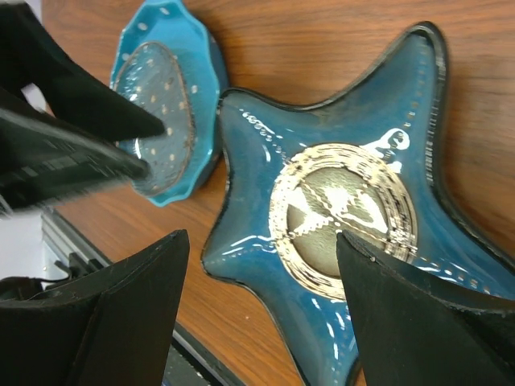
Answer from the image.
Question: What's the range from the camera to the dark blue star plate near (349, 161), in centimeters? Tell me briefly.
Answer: That's 19.9 cm.

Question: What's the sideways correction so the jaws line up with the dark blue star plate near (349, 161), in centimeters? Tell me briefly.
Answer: Probably 5.5 cm right.

